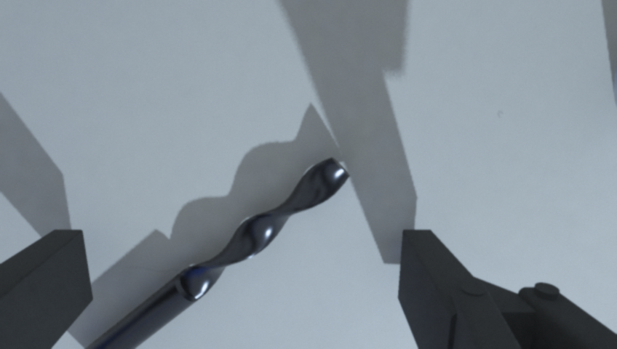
Estimate the distance between the camera and the spot at pixel (x=370, y=19). (Unit: meters) 0.110
what's the real distance the spot at pixel (x=37, y=39) to the spot at pixel (x=145, y=86)
(Unit: meters) 0.030
Depth to the spot at pixel (x=300, y=175), please. (Unit: meters) 0.122
How far is the spot at pixel (x=145, y=86) from me, looking through this camera? (Unit: meters) 0.116
Estimate how far from the lens the spot at pixel (x=105, y=273) is. (Unit: meters) 0.133
From the camera's point of view, is the spot at pixel (x=130, y=297) more than 0.068 m away? yes
